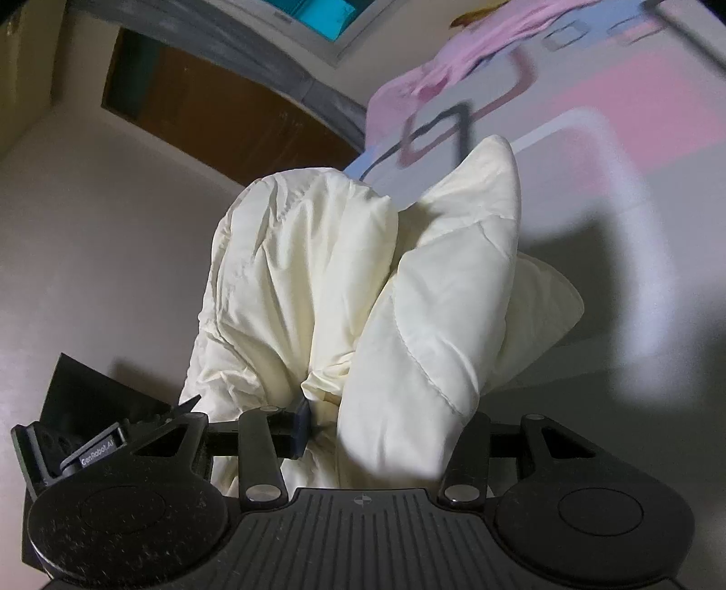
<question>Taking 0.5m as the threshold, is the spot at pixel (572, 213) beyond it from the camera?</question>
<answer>no</answer>
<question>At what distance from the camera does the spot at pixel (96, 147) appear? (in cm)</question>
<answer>Estimated at 166.9cm.</answer>
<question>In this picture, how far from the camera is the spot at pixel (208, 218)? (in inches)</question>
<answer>Somewhere near 86.6in.</answer>
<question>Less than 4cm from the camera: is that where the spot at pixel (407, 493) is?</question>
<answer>no</answer>
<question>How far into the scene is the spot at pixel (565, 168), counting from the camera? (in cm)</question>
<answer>23.5cm.</answer>
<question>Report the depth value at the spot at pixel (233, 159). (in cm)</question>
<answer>It's 211.9cm away.</answer>
